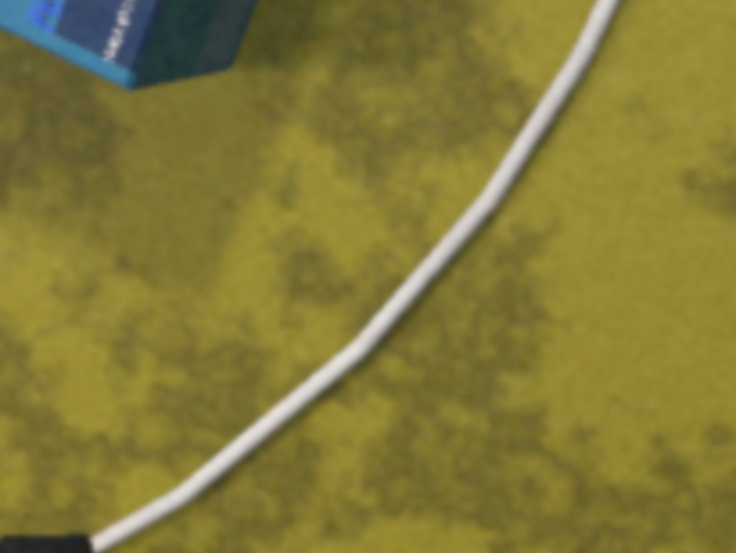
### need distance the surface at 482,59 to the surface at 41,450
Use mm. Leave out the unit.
133

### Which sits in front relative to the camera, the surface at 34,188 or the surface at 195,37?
surface at 195,37

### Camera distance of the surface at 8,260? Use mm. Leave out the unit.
215

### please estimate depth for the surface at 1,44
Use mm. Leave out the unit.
199

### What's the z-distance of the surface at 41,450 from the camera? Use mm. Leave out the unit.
229

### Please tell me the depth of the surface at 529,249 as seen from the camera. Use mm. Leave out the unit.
179

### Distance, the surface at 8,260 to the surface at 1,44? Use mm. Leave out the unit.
45

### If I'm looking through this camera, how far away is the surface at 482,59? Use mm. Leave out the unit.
169

